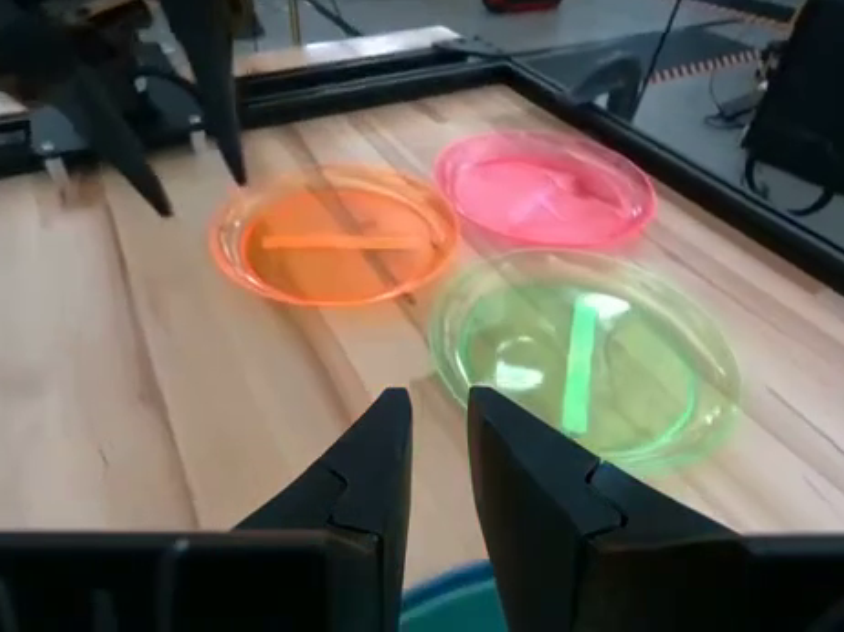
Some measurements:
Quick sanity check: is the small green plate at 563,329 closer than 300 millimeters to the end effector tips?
yes
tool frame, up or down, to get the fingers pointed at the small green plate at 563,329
down
